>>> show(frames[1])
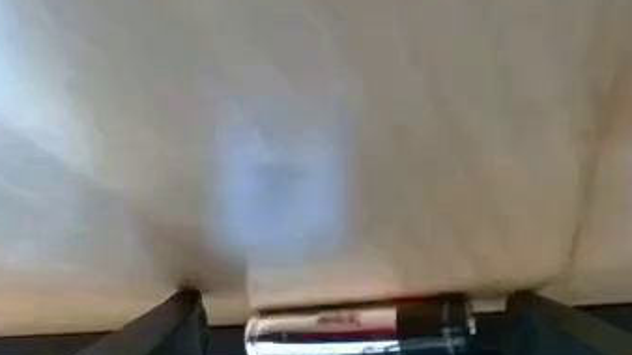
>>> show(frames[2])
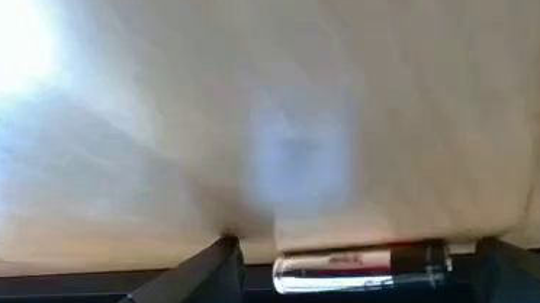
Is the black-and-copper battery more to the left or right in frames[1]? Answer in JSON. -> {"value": "right"}
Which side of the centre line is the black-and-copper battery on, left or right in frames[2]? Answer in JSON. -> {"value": "right"}
